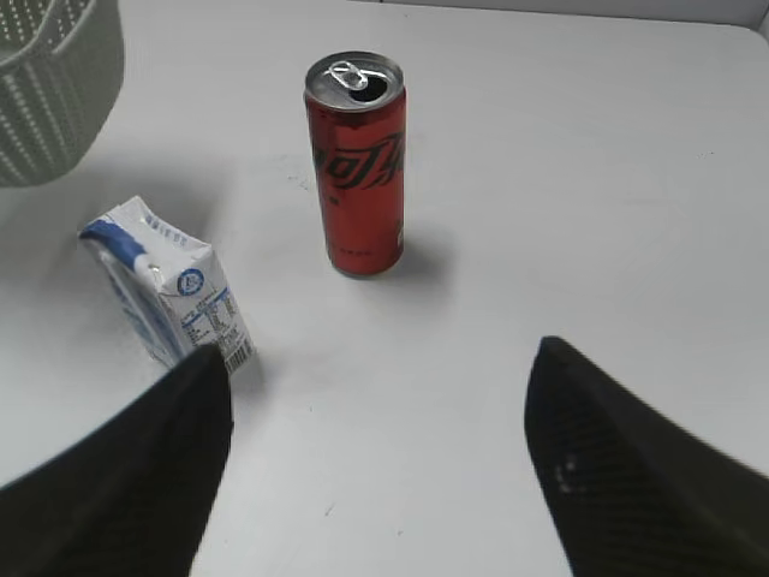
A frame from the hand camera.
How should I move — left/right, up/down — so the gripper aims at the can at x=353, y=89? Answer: 10 mm left, then 31 mm up
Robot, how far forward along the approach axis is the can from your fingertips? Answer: 215 mm
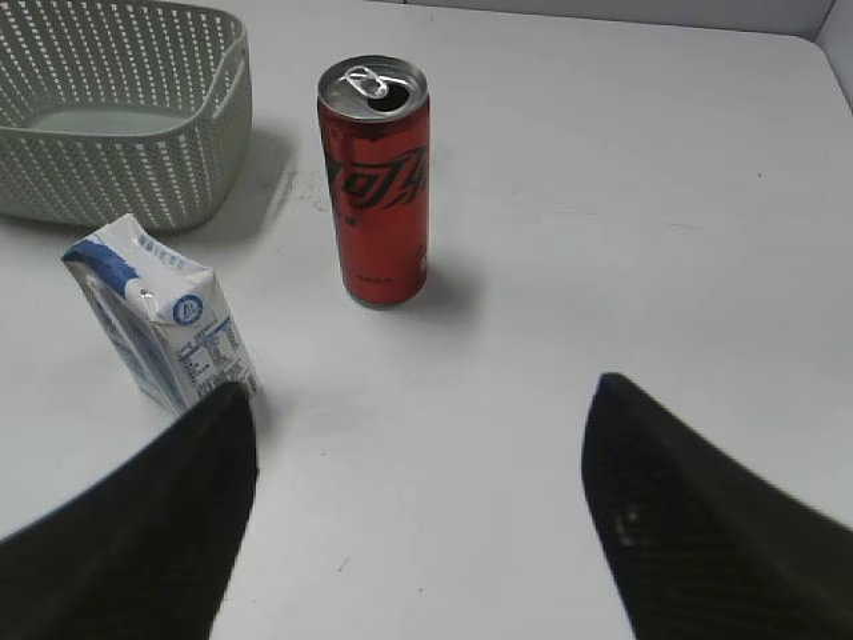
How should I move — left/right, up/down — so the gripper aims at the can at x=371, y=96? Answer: 20 mm left, then 32 mm up
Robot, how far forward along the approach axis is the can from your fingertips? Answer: 215 mm
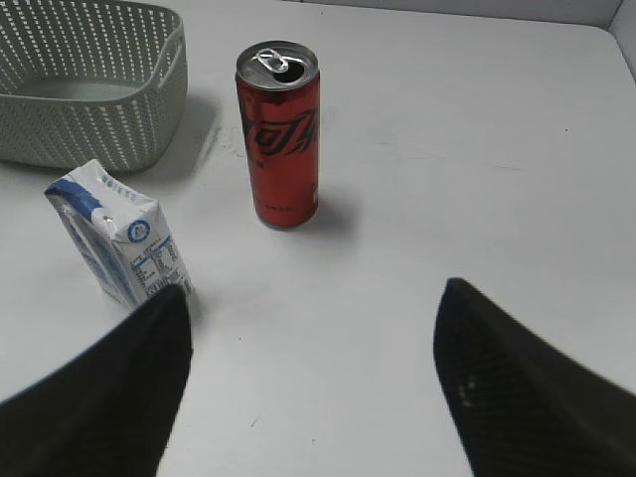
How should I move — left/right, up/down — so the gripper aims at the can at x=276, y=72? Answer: 20 mm left, then 32 mm up
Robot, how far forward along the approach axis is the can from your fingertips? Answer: 215 mm
